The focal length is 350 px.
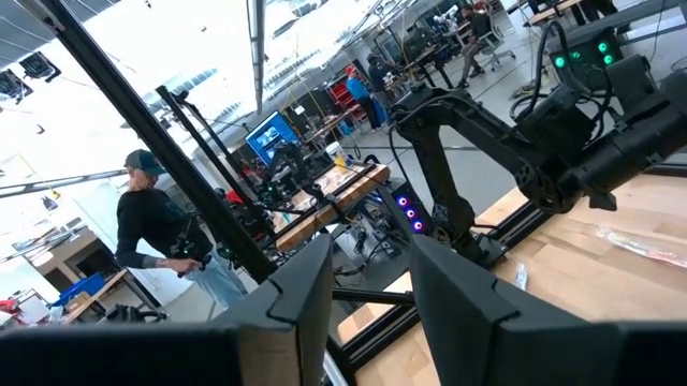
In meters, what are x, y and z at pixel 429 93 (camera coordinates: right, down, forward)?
(0.143, -0.156, 0.565)

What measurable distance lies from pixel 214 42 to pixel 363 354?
14.673 ft

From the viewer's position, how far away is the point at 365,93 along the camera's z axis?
18.177 ft

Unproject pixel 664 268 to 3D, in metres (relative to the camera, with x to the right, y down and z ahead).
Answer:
(0.476, 0.116, 0.510)

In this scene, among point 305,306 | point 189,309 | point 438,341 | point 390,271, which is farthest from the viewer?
point 189,309

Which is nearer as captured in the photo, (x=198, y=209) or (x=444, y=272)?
(x=444, y=272)

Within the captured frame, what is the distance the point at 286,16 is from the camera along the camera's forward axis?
5029 mm

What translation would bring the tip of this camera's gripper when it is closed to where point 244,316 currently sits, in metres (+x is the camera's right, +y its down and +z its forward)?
(-0.027, 0.003, -0.050)

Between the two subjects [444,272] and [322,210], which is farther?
[322,210]

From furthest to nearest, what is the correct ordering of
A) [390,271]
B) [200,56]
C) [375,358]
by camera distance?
1. [200,56]
2. [390,271]
3. [375,358]

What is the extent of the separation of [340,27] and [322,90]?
99.5cm

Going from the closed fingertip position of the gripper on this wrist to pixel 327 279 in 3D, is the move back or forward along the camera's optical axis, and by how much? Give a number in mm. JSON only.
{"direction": "back", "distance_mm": 22}

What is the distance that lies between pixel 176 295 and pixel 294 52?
419.1 centimetres

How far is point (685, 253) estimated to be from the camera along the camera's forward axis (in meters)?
0.511

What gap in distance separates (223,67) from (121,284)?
3.526m

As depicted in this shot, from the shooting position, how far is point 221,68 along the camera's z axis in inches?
187.02

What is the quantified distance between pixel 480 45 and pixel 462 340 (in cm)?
631.4

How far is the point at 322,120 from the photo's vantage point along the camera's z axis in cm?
539.3

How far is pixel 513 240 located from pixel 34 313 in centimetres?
509.8

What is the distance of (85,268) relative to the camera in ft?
15.936

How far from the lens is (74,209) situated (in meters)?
4.757

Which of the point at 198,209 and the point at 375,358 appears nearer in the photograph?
the point at 198,209

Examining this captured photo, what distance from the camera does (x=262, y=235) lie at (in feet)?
7.363

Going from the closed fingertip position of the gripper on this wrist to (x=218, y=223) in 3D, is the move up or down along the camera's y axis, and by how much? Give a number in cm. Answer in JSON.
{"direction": "down", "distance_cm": 4.2}

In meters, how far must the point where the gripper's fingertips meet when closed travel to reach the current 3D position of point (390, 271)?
2.300

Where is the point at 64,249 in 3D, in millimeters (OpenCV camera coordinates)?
(-3794, 814, 4734)

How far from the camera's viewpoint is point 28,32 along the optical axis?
2.086 m
